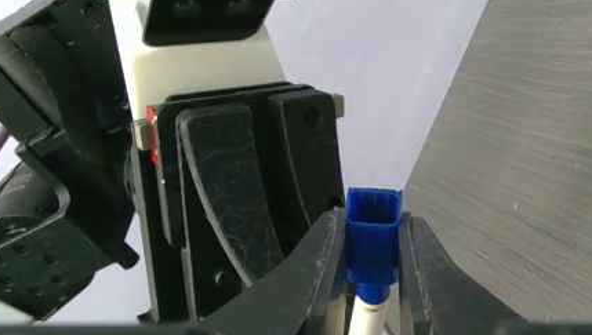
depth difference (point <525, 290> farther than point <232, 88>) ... 19.5 cm
